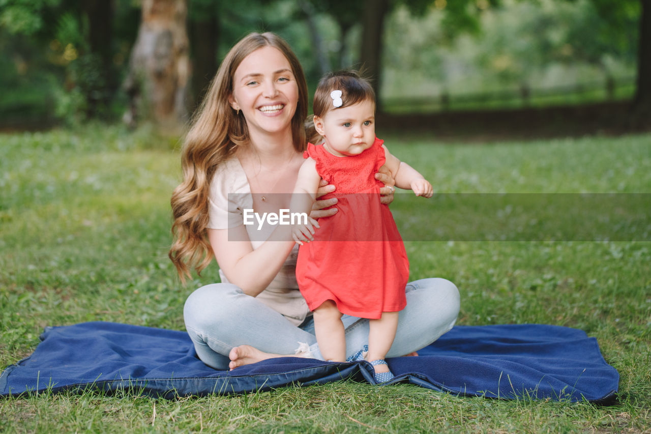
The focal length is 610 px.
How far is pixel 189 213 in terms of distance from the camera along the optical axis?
9.74 feet

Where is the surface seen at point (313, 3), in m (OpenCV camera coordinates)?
(-0.43, -7.60, 21.66)

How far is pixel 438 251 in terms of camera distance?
546 cm

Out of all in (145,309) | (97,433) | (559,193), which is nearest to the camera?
(97,433)

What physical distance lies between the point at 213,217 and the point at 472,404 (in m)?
1.49

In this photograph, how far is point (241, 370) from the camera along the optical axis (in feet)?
9.11

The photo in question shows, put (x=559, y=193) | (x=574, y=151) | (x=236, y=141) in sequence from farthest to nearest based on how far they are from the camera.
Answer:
(x=574, y=151) → (x=559, y=193) → (x=236, y=141)

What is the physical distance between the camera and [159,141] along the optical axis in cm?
1027

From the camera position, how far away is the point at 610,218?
6.20 meters

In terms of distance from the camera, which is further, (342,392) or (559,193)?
(559,193)

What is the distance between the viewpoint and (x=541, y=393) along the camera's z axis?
2678 mm

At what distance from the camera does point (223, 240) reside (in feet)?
9.76

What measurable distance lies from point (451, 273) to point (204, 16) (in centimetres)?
1629

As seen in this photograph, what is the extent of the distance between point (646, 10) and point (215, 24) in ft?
42.1

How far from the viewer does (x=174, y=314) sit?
13.4 ft

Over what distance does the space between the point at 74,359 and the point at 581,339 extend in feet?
9.05

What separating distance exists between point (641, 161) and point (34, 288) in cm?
822

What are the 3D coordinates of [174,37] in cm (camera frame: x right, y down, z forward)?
(-256, -303, 1027)

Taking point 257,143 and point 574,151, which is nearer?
point 257,143

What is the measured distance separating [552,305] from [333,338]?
2.08 metres

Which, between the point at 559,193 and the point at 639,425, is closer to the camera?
the point at 639,425

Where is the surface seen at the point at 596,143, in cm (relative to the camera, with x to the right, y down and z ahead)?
(519, -141, 1165)

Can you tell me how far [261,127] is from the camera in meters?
2.99
